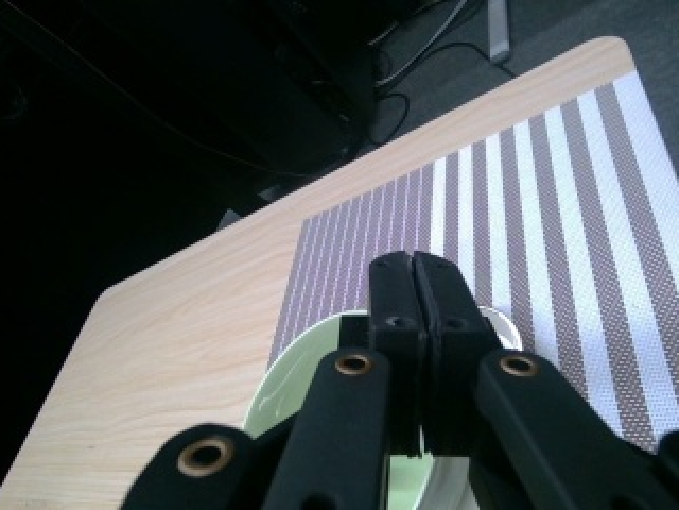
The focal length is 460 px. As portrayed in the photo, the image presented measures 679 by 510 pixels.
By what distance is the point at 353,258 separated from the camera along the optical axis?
38.1 centimetres

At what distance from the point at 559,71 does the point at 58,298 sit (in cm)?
139.0

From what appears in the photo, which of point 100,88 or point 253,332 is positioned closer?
point 253,332

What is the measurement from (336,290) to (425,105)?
150.4cm

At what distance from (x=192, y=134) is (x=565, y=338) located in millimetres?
1630

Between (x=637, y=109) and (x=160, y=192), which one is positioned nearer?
(x=637, y=109)

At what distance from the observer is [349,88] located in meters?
1.748

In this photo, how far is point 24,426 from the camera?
3.888ft

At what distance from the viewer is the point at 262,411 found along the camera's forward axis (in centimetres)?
25.4

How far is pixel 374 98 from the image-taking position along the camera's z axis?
78.01 inches

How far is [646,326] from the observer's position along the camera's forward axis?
8.11 inches

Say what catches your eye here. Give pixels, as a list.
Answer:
- bowl (296, 387)

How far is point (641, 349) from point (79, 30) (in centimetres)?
166.0

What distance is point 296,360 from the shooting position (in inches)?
10.20

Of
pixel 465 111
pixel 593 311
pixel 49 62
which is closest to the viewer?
pixel 593 311

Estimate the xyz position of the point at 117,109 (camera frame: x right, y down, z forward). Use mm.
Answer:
(-691, -455, 1470)

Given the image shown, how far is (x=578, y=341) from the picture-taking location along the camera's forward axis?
0.732 feet

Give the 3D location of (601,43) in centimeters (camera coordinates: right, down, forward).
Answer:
(18.9, -15.2, 32.1)
